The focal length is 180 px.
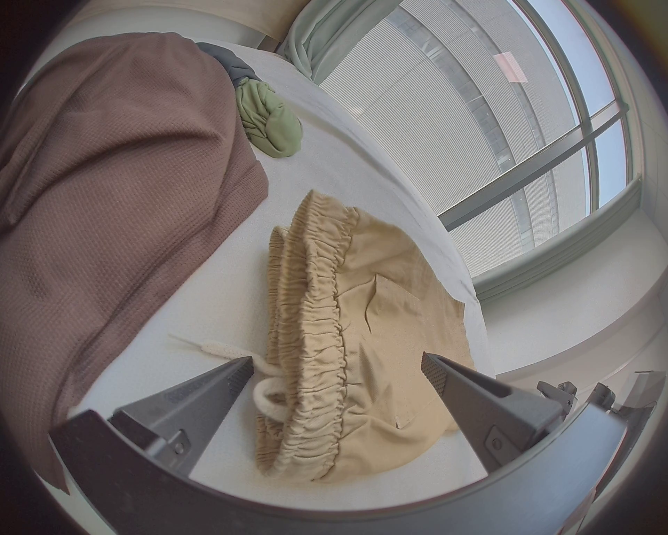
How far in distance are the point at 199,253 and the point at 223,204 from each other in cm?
4.1

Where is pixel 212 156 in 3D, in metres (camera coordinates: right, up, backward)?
(-0.083, 0.076, -0.096)

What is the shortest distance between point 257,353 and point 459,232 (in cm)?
161.5

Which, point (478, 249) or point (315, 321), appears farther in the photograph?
point (478, 249)

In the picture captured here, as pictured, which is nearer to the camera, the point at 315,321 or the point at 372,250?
the point at 315,321

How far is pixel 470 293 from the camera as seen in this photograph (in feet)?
2.67

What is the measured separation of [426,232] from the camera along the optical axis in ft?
1.78

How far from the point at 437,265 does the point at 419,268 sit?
31.4 centimetres

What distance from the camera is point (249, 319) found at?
0.10 m

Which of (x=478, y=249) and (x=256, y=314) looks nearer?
(x=256, y=314)

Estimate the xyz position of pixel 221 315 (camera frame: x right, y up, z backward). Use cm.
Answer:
(-6.6, -2.8, -9.4)

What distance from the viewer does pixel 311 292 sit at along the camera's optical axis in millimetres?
82

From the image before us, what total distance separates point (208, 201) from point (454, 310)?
18.27 inches

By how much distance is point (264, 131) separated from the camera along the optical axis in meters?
0.17

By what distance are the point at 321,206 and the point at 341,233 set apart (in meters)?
0.02

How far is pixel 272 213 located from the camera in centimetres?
15.3

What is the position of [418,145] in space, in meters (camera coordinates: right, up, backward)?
(0.547, 0.790, -0.954)

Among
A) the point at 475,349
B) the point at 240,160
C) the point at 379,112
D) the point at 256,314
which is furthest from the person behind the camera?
the point at 379,112

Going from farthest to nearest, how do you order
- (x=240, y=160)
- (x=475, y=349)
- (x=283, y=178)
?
(x=475, y=349)
(x=283, y=178)
(x=240, y=160)

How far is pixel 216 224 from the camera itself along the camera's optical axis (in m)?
0.11

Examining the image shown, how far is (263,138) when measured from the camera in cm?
17.4

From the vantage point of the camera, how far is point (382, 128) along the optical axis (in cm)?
92.1

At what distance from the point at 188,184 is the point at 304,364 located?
4.71 inches
